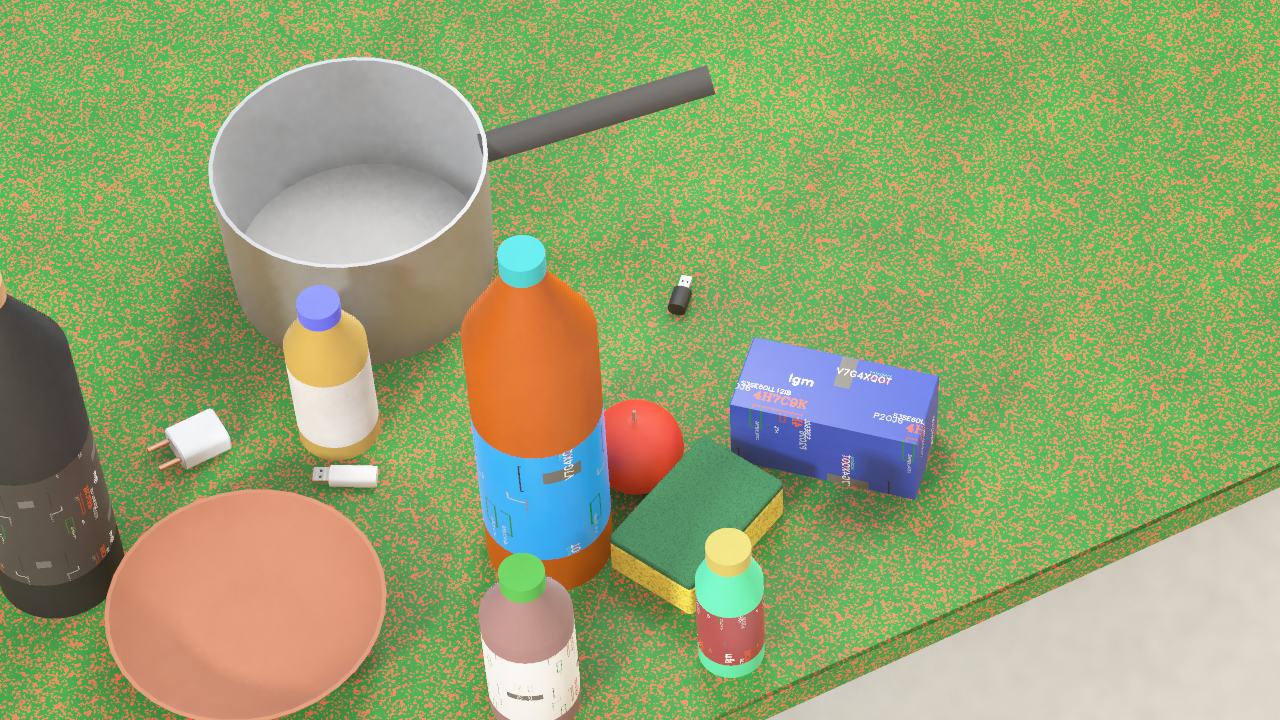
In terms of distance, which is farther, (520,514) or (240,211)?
(240,211)

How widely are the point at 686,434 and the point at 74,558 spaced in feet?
1.44

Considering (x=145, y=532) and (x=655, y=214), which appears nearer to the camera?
(x=145, y=532)

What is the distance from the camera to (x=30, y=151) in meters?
2.67

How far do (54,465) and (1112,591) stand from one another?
1.51m

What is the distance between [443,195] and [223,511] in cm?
33.8

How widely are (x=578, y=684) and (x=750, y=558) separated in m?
0.15

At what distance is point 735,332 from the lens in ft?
8.33

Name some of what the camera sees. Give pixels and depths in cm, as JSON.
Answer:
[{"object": "sponge", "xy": [691, 516], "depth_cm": 239.5}, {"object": "bottle", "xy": [330, 377], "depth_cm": 240.7}]

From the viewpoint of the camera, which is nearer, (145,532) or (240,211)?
(145,532)

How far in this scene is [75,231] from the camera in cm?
262.2

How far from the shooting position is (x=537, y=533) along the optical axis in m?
2.35

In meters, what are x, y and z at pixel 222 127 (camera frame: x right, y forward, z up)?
(-0.301, 2.526, 0.167)

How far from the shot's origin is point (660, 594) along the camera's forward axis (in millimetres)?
2394

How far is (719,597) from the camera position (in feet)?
7.50

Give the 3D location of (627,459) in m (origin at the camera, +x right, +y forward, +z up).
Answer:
(-0.009, 2.409, -0.068)

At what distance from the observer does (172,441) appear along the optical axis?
2476 millimetres

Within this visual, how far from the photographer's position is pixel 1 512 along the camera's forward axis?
2.31 meters
